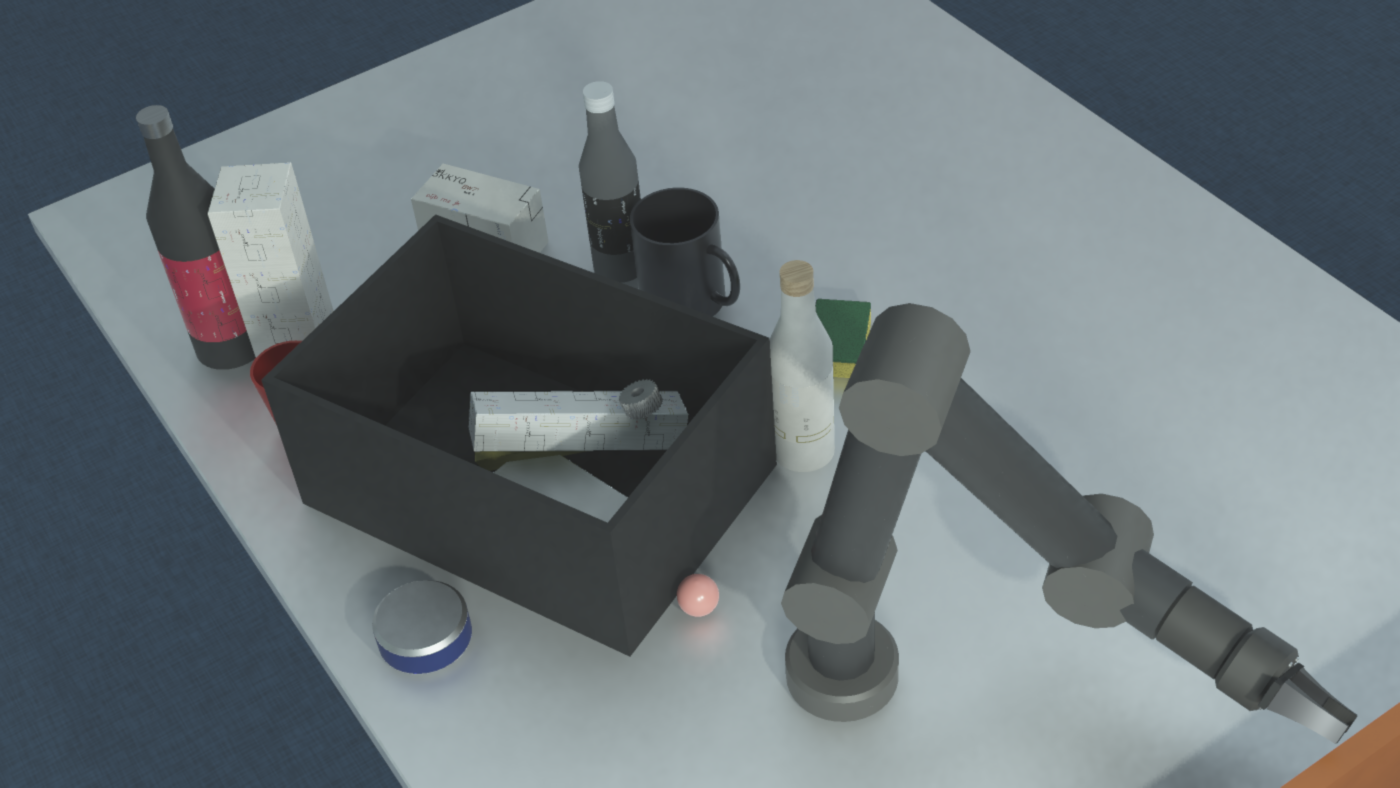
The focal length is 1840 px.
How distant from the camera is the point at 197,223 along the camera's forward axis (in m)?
1.794

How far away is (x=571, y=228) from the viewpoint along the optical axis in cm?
204.8

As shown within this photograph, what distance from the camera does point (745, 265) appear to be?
1.984 m

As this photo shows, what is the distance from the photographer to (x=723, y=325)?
1672 millimetres

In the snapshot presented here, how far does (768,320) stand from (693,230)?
12.5 cm

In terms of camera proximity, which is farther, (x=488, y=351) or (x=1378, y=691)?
(x=488, y=351)

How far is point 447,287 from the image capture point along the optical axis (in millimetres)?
1860

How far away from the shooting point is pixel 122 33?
3.788 meters

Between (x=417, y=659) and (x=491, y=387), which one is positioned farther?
(x=491, y=387)

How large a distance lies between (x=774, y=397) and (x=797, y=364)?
0.194 ft

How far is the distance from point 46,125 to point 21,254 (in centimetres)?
38.8

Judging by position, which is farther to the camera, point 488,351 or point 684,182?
point 684,182

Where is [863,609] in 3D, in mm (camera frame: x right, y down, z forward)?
(129, 170, 1451)

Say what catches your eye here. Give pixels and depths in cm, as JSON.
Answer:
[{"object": "mug", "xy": [683, 262], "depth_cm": 186.1}, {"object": "bottle", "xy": [608, 186], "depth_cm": 188.4}]

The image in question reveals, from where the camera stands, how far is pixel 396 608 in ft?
5.382

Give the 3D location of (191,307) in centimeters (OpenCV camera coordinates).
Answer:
(-51.5, -8.8, 186.5)

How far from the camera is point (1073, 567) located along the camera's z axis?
4.756 ft

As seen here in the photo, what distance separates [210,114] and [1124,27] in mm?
1777
